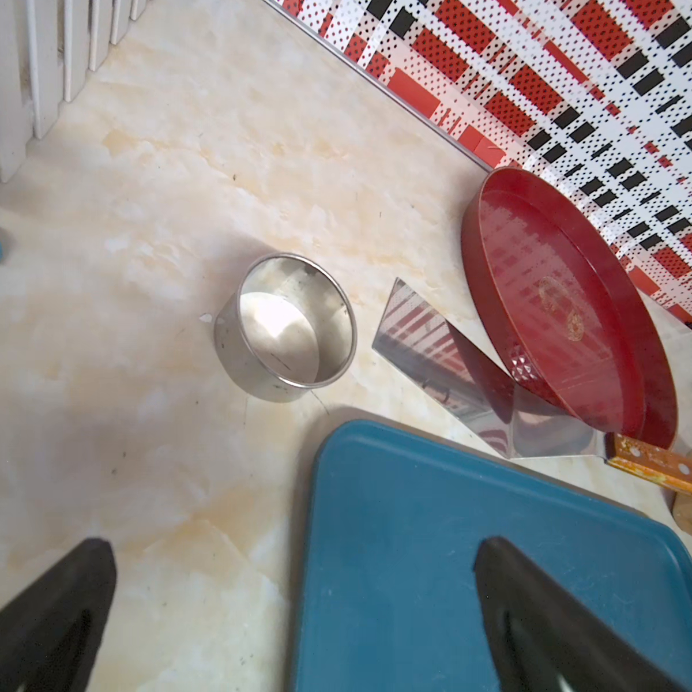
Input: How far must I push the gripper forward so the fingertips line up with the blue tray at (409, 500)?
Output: 10.1 cm
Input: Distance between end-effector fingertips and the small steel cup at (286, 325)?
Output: 15.4 cm
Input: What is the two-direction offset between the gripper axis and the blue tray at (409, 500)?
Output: right by 7.0 cm / down by 9.2 cm
